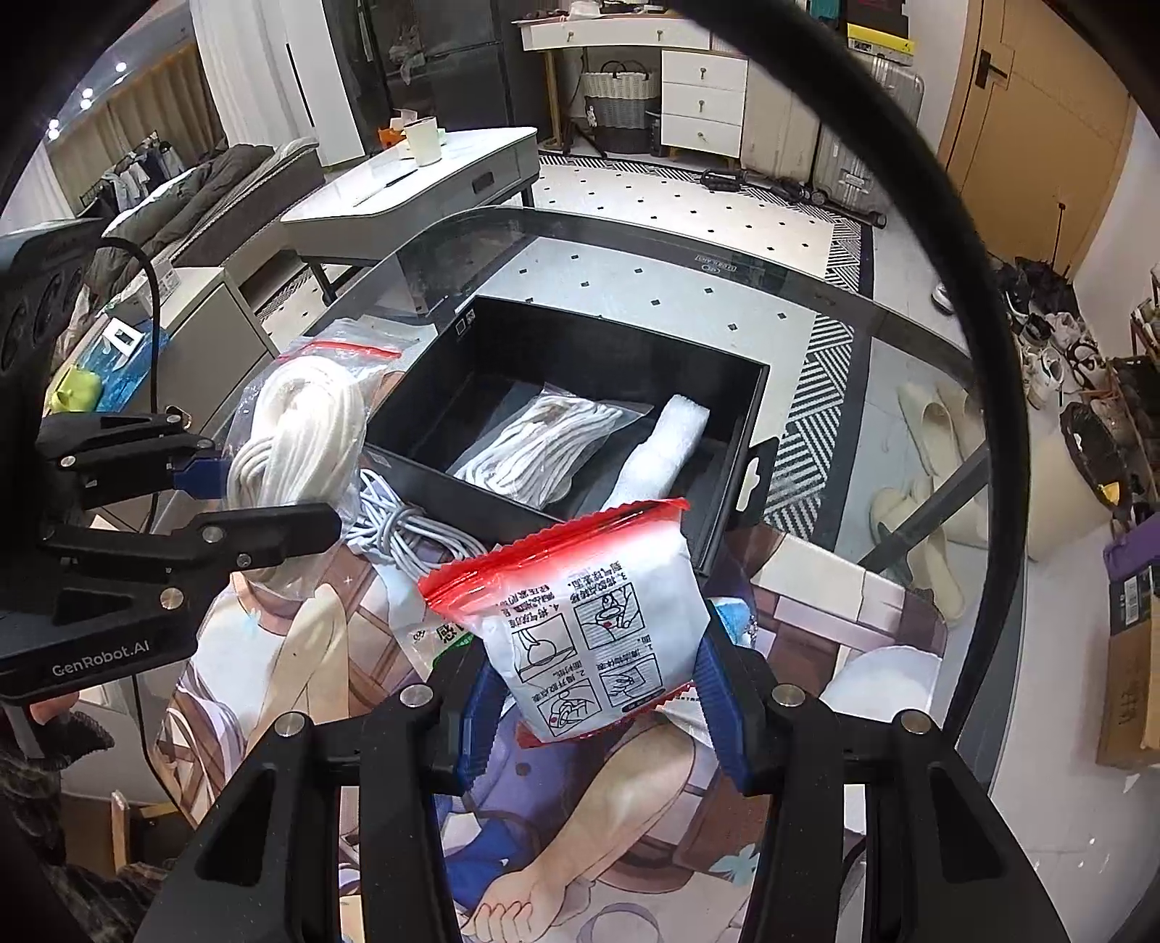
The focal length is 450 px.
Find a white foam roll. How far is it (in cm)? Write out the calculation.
Pixel: (668, 450)
Edge pixels: (634, 448), (678, 474)
Size in the image = sqrt((678 - 634)^2 + (474 - 448)^2) = 51 px
Actual size: about 2.5 cm
Depth = focal length * actual size / size in the image = 450 * 2.5 / 51 = 22.1 cm
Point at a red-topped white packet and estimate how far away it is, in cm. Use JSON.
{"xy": [602, 617], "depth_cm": 9.3}
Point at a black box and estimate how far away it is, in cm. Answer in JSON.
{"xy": [741, 453], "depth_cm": 18.0}
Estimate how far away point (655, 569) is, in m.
0.096
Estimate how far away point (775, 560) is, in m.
0.234
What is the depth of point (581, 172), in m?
1.463
